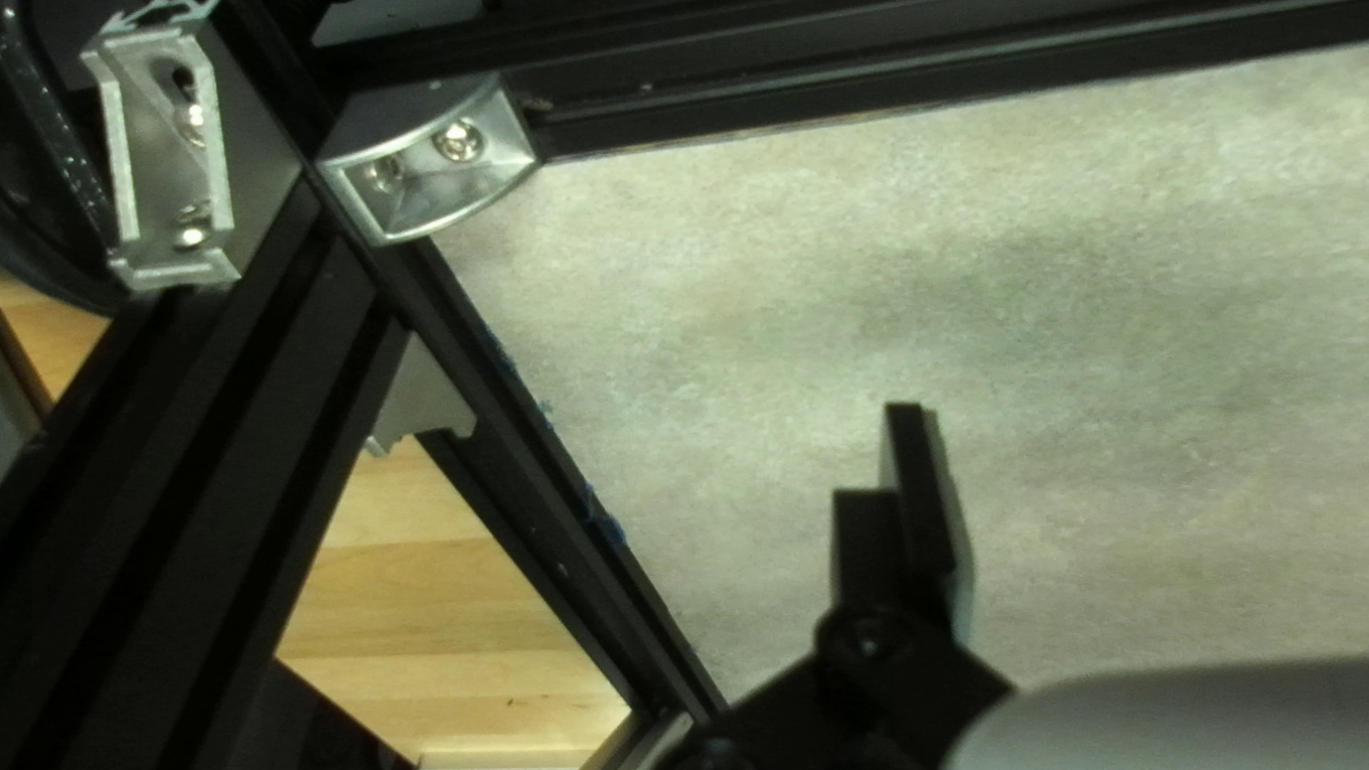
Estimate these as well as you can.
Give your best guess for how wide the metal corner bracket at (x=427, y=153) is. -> about 3.5 centimeters
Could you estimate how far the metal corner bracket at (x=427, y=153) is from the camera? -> about 19.3 centimeters
